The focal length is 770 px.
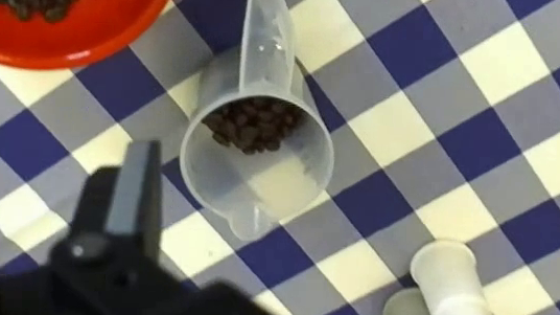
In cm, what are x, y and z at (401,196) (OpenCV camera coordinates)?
(8.2, 2.5, 53.7)

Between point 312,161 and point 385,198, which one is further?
point 385,198

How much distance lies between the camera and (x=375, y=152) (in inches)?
20.35

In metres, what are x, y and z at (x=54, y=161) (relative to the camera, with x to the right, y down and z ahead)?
(-0.152, 0.003, 0.511)

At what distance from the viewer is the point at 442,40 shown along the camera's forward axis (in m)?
0.475

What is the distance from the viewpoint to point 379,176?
1.730 ft

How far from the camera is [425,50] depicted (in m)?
0.478

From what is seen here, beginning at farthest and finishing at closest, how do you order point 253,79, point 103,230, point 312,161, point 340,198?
point 340,198 > point 312,161 > point 253,79 > point 103,230

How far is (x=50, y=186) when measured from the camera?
521mm

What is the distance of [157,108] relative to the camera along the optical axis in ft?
1.613

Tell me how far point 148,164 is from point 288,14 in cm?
29.0

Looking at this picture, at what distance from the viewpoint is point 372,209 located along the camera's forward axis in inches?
21.36

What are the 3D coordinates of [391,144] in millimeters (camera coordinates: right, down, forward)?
(73, -9, 514)

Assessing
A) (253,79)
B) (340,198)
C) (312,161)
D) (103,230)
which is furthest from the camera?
(340,198)

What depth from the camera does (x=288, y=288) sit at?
1.898ft

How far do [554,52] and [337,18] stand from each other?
0.446ft

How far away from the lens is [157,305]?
0.101m

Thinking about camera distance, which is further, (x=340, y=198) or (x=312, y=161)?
(x=340, y=198)

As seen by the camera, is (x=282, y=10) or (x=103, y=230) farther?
(x=282, y=10)

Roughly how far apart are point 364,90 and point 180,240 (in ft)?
0.560

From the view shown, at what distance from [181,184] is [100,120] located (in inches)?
2.82
